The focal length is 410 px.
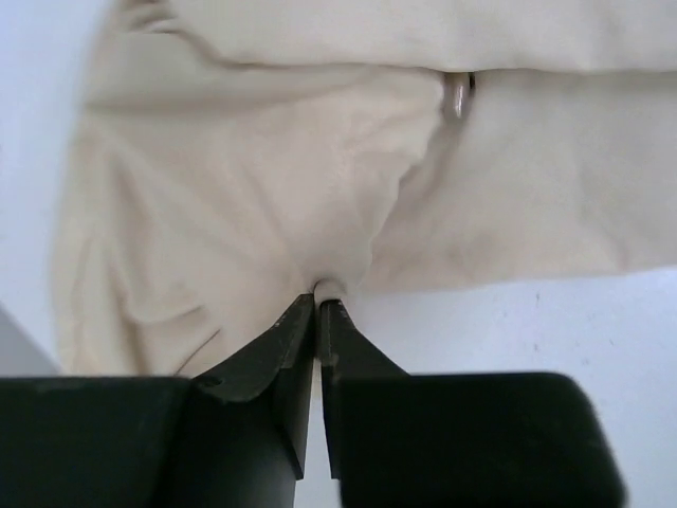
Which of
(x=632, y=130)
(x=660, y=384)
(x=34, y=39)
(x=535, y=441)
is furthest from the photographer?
(x=34, y=39)

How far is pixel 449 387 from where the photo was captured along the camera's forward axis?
0.109 ft

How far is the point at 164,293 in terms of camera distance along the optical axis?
0.24 meters

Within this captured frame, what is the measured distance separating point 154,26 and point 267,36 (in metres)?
0.06

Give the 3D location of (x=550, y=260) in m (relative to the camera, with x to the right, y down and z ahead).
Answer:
(0.106, 0.000, 0.197)

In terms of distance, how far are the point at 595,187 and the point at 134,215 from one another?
0.23 m

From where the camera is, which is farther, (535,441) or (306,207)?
(306,207)

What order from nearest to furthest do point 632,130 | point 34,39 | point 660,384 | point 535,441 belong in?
1. point 535,441
2. point 632,130
3. point 660,384
4. point 34,39

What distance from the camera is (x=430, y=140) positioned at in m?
0.19

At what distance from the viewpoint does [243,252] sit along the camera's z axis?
0.693ft

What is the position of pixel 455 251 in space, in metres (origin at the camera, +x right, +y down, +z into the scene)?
(0.063, -0.004, 0.209)

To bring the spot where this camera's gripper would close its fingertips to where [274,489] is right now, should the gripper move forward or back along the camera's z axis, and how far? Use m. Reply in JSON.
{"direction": "back", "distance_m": 0.068}

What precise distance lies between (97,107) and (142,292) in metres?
0.10

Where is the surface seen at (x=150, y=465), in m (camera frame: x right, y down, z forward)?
(-0.015, 0.018, 0.035)

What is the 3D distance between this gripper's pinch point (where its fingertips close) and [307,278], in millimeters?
57

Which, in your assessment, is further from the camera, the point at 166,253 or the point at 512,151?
the point at 166,253

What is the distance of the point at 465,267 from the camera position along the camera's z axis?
8.29 inches

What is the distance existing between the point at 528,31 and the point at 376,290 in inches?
5.44

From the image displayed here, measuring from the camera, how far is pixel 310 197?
0.631 feet

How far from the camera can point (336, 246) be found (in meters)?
0.20

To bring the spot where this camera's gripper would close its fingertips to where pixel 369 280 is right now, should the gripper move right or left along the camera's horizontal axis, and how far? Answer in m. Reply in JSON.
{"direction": "right", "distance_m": 0.026}

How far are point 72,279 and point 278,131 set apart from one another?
18.6cm

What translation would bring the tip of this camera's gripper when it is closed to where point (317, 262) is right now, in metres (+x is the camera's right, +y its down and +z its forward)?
(-0.001, -0.015, 0.053)

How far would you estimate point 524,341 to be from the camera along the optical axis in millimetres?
222

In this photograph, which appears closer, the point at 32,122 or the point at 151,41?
the point at 151,41

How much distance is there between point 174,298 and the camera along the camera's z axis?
9.36 inches

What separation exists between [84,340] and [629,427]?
0.34 metres
